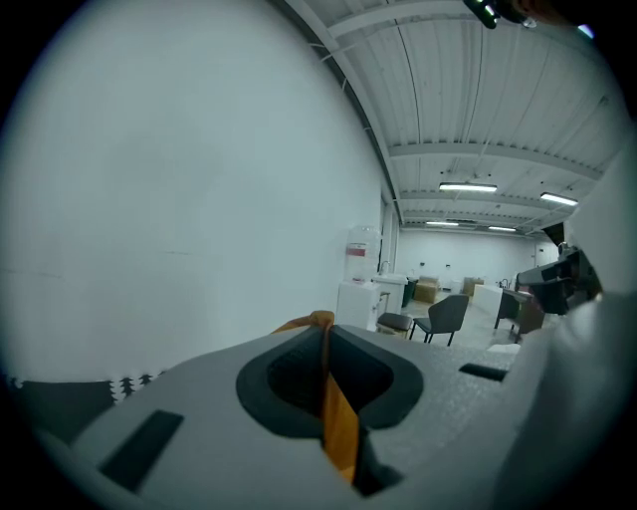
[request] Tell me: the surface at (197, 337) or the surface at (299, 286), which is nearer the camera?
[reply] surface at (197, 337)
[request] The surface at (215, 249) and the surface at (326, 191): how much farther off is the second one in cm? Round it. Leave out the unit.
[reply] 52
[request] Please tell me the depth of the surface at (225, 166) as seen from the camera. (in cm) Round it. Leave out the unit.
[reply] 41
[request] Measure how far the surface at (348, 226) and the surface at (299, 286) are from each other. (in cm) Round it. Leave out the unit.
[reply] 73
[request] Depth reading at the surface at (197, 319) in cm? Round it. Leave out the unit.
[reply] 37
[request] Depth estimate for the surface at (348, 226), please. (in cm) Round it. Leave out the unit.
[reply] 128
